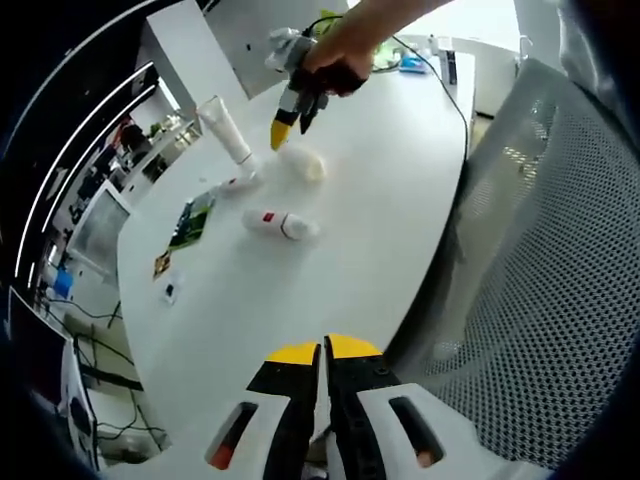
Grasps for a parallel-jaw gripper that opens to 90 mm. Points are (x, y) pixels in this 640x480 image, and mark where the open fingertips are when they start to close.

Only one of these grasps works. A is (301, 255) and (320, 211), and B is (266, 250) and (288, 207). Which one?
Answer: B

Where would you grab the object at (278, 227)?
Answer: [[262, 249], [288, 207]]

